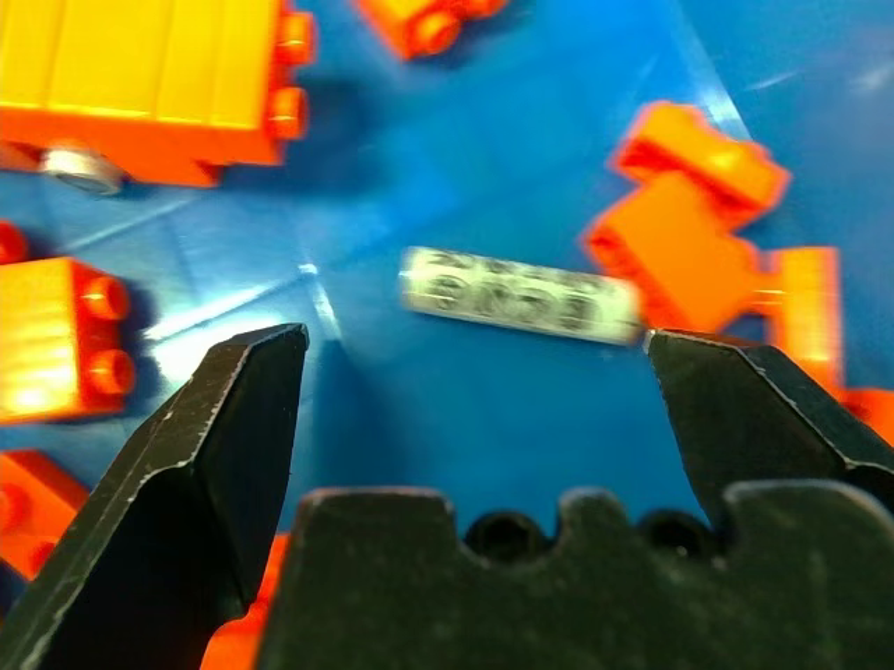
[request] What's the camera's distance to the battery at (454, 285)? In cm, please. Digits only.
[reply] 11.0
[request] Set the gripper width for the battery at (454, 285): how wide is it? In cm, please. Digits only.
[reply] 1.3
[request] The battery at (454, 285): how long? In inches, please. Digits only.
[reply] 1.9
